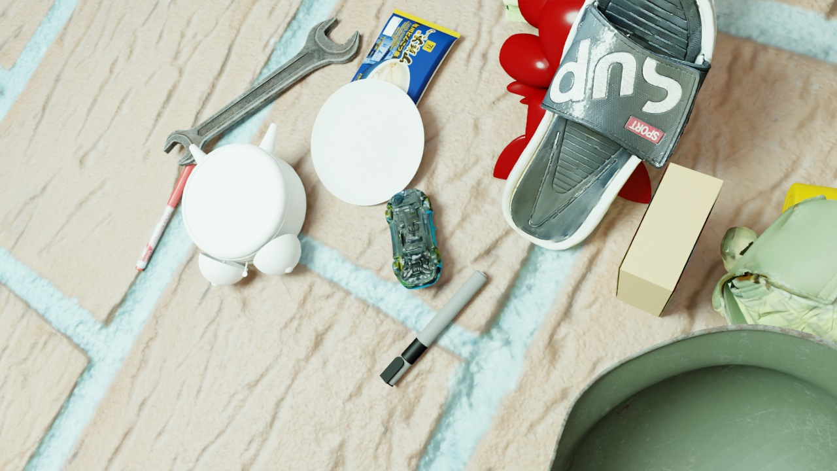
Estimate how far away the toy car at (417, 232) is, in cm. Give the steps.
Edges: (403, 190), (422, 288)
Real span ≈ 10.0 cm
Apparent span = √((422 − 403)² + (288 − 190)²) = 100 px
Focal length ≈ 600 px
Depth = focal length × real span ÷ apparent span = 600 × 10.0 ÷ 100 = 60.0 cm
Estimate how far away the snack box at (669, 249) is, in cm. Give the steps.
Edges: (696, 171), (633, 306)
Real span ≈ 12.1 cm
Apparent span = √((696 − 633)² + (306 − 171)²) = 149 px
Depth = focal length × real span ÷ apparent span = 600 × 12.1 ÷ 149 = 48.7 cm
